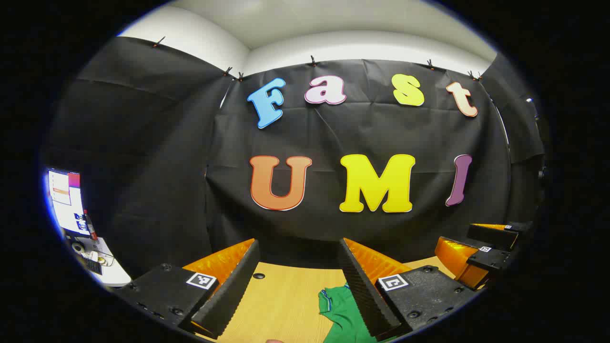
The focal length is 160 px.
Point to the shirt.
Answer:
(343, 312)

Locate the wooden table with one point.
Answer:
[281, 295]

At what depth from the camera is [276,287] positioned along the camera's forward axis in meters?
0.400
